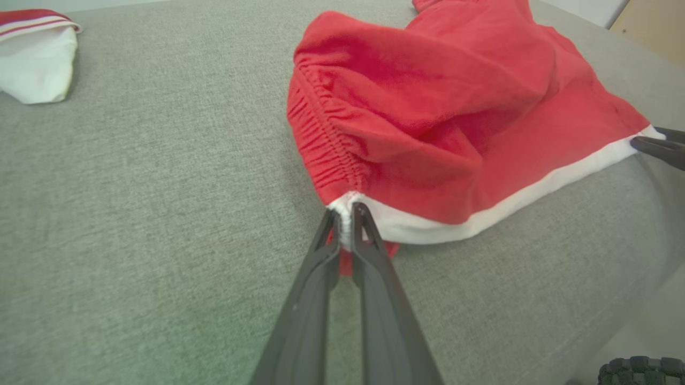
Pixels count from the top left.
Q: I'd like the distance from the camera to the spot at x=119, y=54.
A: about 0.181 metres
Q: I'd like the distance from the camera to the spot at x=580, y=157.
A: about 0.184 metres
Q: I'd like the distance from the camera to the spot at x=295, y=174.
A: about 0.137 metres
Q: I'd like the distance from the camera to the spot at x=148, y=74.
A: about 0.167 metres
